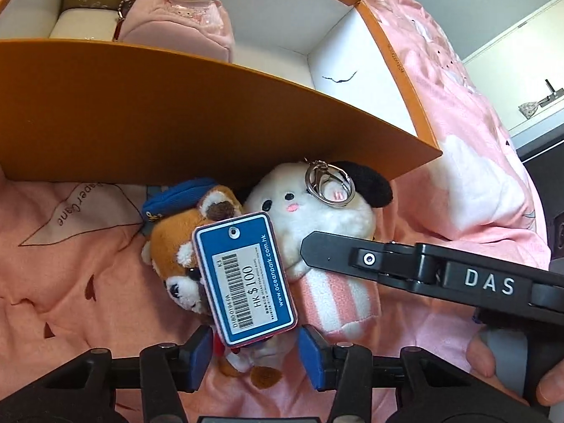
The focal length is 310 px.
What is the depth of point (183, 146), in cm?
16.7
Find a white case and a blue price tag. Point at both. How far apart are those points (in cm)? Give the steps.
White case: pixel (82, 25), depth ≈ 17.0 cm
Blue price tag: pixel (245, 275), depth ≈ 15.0 cm
Gap across the image ≈ 24.1 cm
Depth gap = 17.0 − 15.0 = 2.0 cm
Total distance = √(gap across the image² + depth gap²) = √(24.1² + 2.0²) = 24.2 cm
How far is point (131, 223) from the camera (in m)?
0.195
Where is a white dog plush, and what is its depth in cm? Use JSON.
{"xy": [323, 217], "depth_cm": 16.7}
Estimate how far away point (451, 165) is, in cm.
27.5
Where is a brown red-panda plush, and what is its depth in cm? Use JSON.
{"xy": [183, 246], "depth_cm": 15.5}
